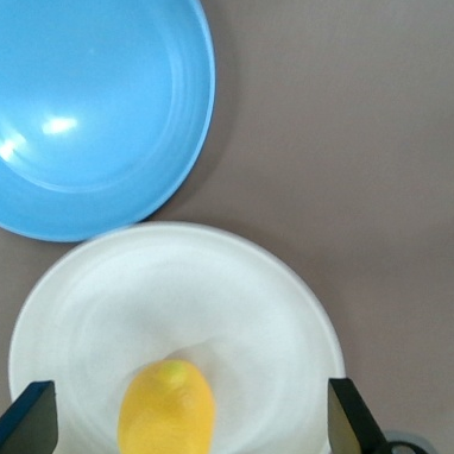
[request] How far is the blue plate seen at (x=57, y=58) from the fingertips, broken down into sideways, up-down and forward-back in centimeters? Use a full sentence.
[reply] Using the gripper's own axes, the move from the fingertips to the blue plate seen at (x=57, y=58) is 9.4 cm left, 14.7 cm up and 14.9 cm forward.
[request] How far are the pincers' tips from the lemon seen at (x=165, y=426) in centimeters? Use a full sentence.
[reply] The lemon seen at (x=165, y=426) lies roughly 13.0 cm from the fingertips.
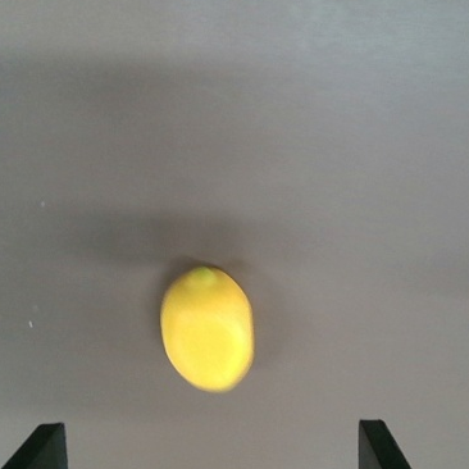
[request] How far are the pincers' tips from the lemon seen at (x=206, y=318) in centimeters? Use a full sentence.
[reply] The lemon seen at (x=206, y=318) lies roughly 16.2 cm from the fingertips.
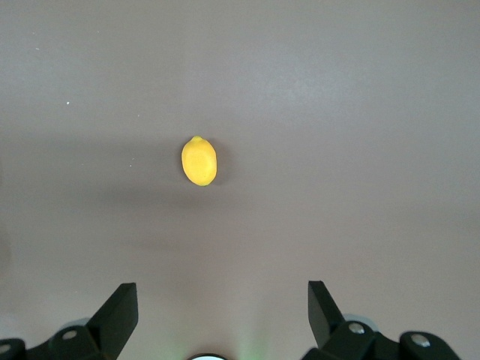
[request] How far are the pincers' tips from the lemon seen at (x=199, y=155) in centimeters? Use a full sentence.
[reply] The lemon seen at (x=199, y=155) lies roughly 36.8 cm from the fingertips.
